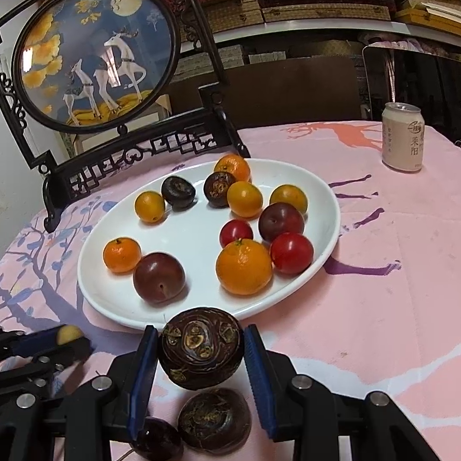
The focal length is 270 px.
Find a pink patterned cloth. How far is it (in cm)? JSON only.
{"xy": [428, 305], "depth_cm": 14.0}
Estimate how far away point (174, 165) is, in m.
0.476
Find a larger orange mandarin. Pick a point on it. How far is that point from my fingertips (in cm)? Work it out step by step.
Where the fingertips would meet: at (205, 338), depth ~ 12.9 cm
Larger orange mandarin: at (244, 264), depth ~ 17.8 cm
Ahead = object depth - fingertip depth = 17.8 - 12.9 = 4.9 cm
Right of the fingertips ~ 2.6 cm
Down from the fingertips ~ -3.7 cm
Total distance = sqrt(ahead**2 + right**2 + down**2) = sqrt(4.9**2 + 2.6**2 + (-3.7)**2) = 6.7 cm
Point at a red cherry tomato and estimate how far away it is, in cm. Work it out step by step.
Pixel: (292, 253)
Edges: (291, 232), (291, 273)
Apparent size = 273 - 232 = 41 px
Real size ~ 2.9 cm
Distance = focal length * real size / apparent size = 270 * 2.9 / 41 = 19.1 cm
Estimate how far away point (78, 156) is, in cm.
43.9
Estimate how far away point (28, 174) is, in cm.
113.3
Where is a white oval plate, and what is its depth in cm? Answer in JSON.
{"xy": [188, 235], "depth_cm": 27.9}
